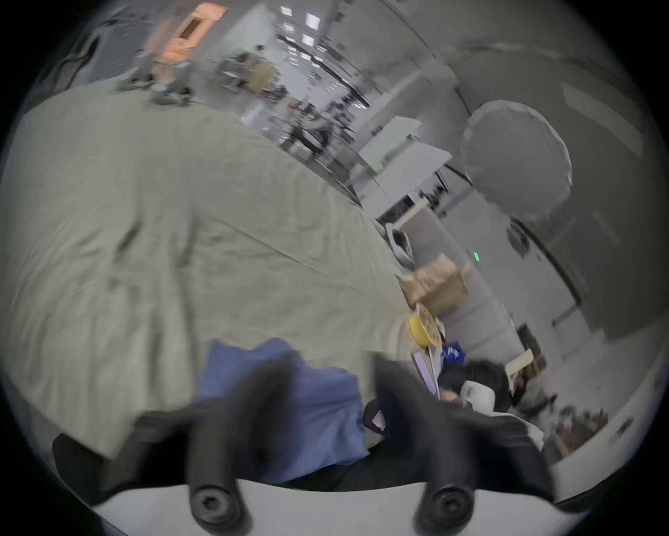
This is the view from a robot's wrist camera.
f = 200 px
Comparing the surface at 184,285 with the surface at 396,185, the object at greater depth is the surface at 396,185.
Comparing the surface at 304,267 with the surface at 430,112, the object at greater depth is the surface at 430,112.
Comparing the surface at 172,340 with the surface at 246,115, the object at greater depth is the surface at 246,115.
